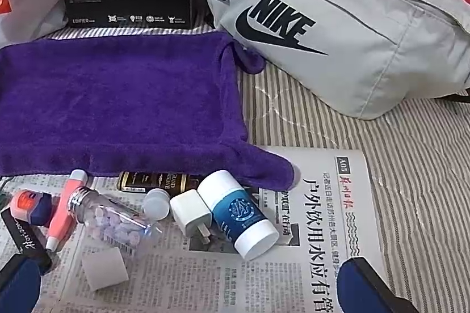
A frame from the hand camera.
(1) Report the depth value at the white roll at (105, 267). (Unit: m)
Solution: 0.251 meters
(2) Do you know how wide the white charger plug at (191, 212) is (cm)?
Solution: 2.9 centimeters
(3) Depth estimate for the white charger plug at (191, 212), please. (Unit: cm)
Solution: 28.6 centimeters
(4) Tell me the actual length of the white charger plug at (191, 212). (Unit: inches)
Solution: 1.8 inches
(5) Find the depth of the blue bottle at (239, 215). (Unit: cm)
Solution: 27.2 centimeters
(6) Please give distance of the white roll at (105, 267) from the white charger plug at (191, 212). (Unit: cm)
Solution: 8.3 centimeters
